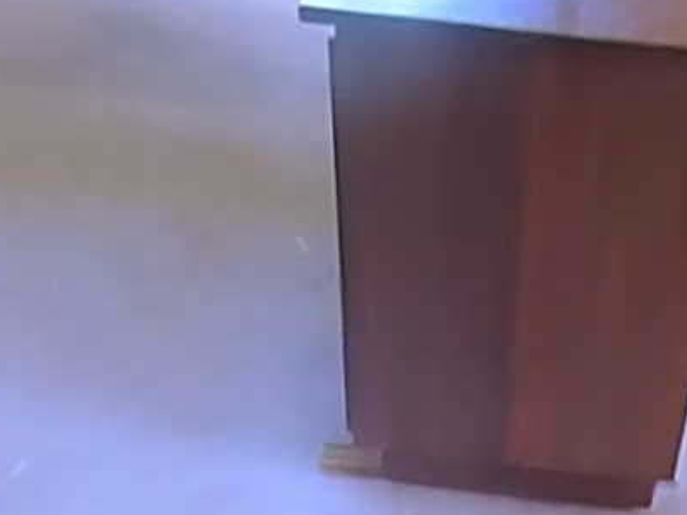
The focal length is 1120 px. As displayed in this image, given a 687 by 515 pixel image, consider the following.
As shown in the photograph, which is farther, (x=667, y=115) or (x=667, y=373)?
(x=667, y=373)

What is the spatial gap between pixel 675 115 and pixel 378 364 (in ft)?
2.126

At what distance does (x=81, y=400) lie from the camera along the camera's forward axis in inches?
94.01

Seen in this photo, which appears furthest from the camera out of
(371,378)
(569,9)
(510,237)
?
(371,378)

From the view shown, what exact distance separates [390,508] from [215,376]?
0.559 m

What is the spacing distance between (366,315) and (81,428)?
0.796 m

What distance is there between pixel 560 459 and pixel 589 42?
2.422 feet

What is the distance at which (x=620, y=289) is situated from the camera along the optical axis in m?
1.592

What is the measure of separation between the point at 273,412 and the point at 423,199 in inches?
29.48

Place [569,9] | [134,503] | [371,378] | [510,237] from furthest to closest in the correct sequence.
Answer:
[134,503], [371,378], [510,237], [569,9]

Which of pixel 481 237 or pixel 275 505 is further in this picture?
pixel 275 505

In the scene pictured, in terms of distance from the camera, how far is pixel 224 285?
261.7 centimetres

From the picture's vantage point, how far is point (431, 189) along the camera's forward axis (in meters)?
1.594

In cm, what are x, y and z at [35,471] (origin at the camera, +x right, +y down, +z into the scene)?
(-56.9, 40.1, 222.4)

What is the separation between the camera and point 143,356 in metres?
2.478

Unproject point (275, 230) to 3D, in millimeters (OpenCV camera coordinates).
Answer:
(-157, -65, 2749)

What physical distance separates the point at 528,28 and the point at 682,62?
8.03 inches

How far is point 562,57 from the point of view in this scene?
1.413 metres

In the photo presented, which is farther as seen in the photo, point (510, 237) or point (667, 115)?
point (510, 237)

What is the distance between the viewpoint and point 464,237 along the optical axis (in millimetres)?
1620

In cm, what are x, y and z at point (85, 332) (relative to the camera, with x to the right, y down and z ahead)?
(-56.3, 16.5, 260.9)

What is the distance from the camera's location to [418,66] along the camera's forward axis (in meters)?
1.478

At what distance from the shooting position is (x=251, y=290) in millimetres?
2570
